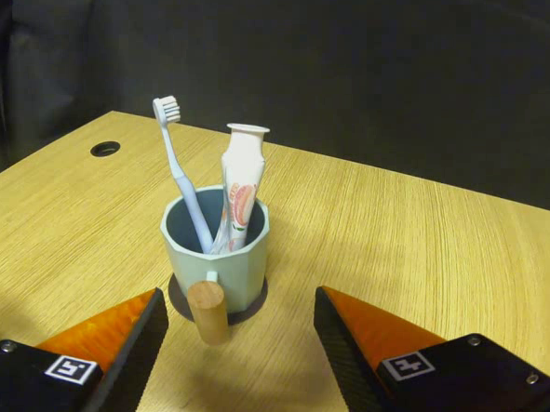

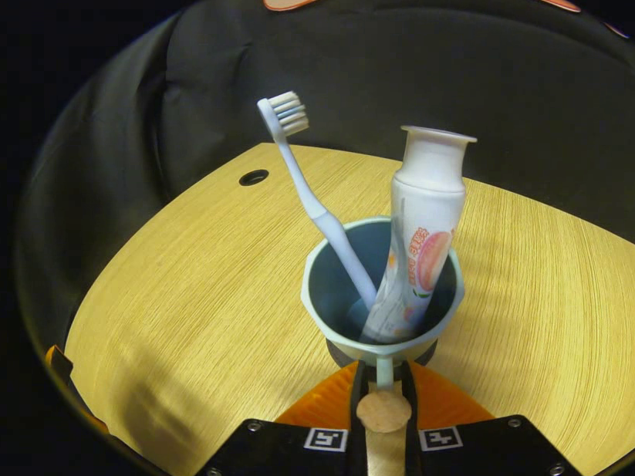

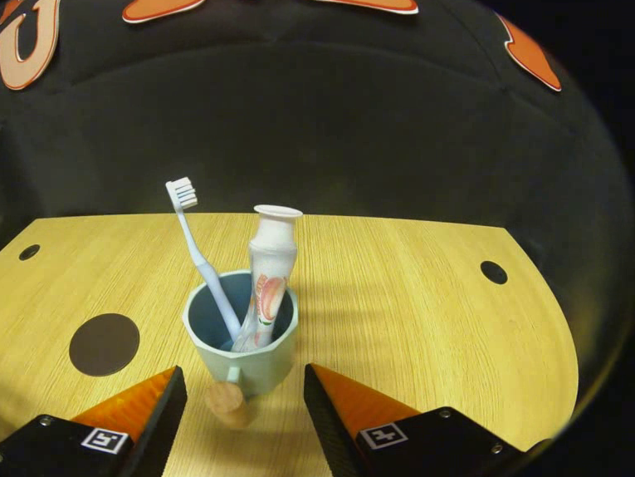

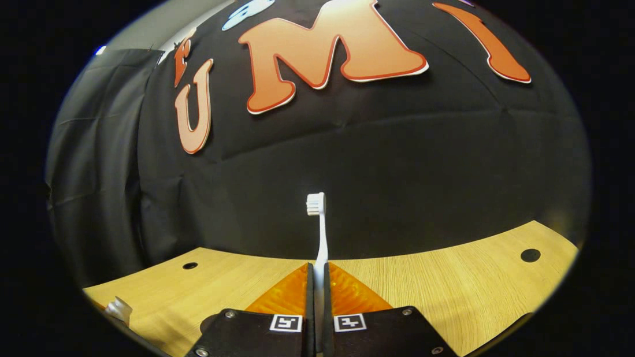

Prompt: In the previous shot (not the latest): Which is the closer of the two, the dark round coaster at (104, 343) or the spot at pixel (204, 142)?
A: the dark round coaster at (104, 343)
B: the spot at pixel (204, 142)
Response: A

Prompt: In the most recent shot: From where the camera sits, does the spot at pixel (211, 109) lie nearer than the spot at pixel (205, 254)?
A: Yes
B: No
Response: A

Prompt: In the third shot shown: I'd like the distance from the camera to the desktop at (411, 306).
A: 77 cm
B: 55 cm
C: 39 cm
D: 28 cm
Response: D

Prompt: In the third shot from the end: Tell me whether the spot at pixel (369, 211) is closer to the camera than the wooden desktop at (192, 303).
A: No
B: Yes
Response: A

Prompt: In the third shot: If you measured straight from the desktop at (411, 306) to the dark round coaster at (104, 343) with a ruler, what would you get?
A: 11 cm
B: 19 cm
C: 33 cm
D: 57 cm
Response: C

